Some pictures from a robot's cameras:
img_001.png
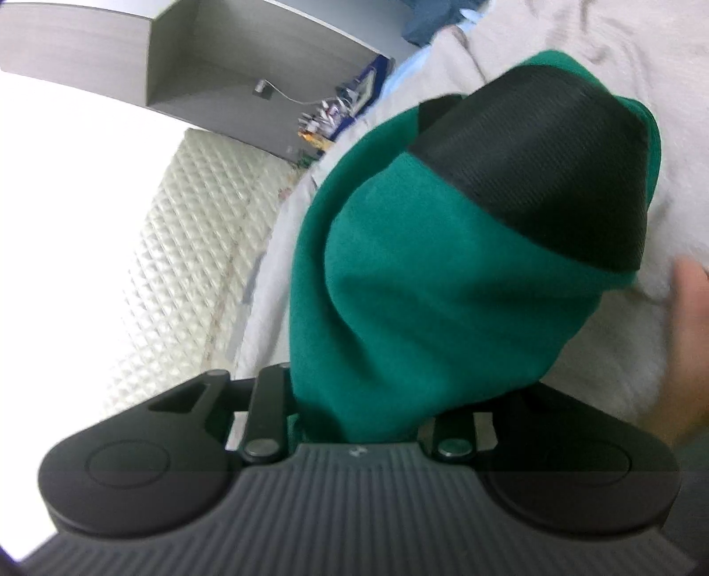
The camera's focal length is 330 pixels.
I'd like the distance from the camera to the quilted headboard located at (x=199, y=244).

101.9 centimeters

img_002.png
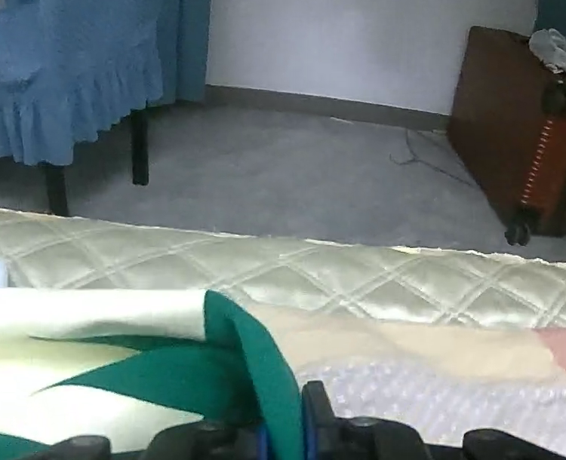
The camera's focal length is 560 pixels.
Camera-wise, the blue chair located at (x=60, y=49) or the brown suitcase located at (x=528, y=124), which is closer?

the blue chair

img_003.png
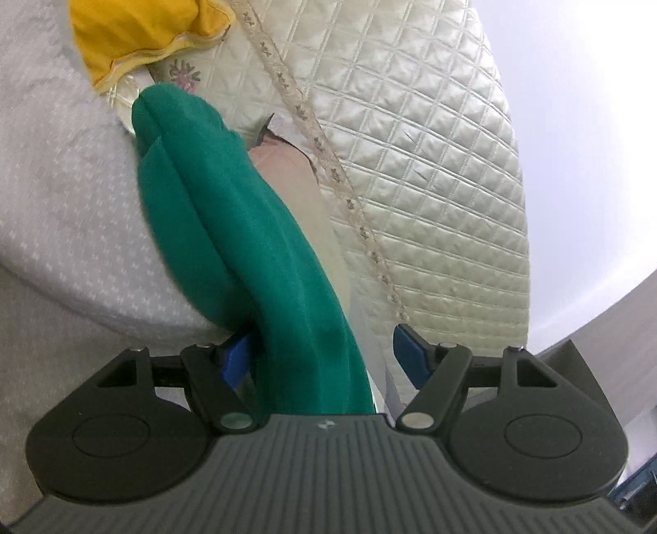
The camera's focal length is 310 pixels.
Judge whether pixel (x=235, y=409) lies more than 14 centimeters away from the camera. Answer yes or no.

no

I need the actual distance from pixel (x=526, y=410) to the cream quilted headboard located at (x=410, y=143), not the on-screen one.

42.8 centimeters

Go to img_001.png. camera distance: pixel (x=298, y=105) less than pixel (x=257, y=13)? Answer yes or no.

no

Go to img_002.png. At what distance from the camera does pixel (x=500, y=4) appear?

161.7 centimeters

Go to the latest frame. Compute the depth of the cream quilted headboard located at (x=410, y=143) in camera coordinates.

42.4 centimeters

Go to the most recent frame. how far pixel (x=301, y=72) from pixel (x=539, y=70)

51.8 centimeters

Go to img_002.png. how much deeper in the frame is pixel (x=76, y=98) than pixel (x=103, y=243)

69.8 centimeters

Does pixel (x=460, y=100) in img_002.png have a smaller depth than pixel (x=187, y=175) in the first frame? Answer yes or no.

no

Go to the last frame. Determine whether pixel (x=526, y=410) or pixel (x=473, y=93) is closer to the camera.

pixel (x=526, y=410)

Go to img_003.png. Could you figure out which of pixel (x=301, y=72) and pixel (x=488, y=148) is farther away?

pixel (x=488, y=148)

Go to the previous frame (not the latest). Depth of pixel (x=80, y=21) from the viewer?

95.2 centimeters

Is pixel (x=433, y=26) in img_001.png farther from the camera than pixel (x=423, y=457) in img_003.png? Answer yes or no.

yes

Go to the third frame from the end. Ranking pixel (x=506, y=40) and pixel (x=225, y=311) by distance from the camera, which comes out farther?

pixel (x=225, y=311)

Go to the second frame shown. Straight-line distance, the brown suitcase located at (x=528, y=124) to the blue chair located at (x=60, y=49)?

109.6 centimeters

